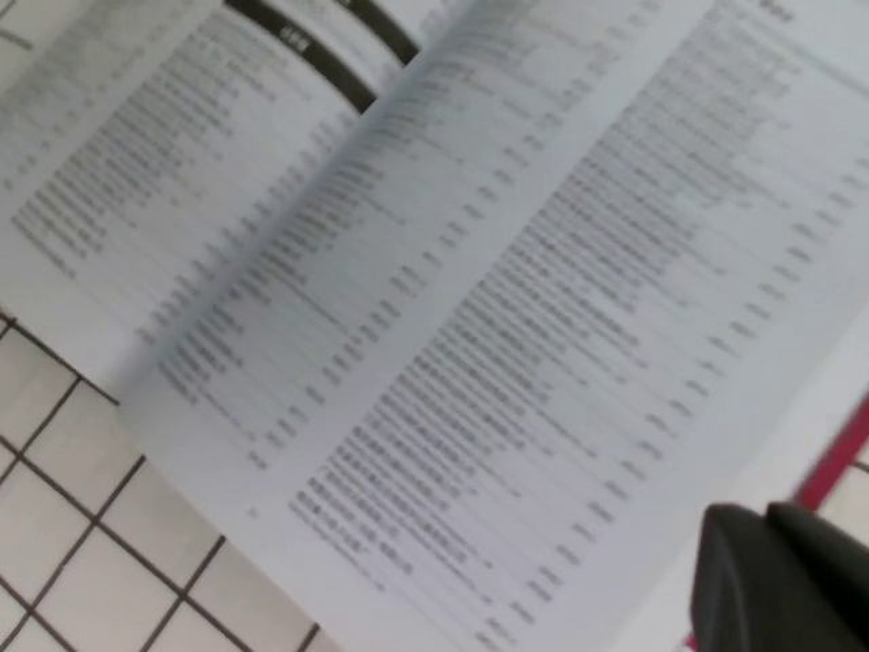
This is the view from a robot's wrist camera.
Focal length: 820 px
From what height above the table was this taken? Around 28.9 cm
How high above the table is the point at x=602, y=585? Around 1.7 cm
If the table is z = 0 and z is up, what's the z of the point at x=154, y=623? Around 0.0 cm
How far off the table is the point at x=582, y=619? Around 1.8 cm
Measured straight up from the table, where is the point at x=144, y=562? Around 0.0 cm
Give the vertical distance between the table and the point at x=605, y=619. Around 1.7 cm
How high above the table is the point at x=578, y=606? Around 1.8 cm
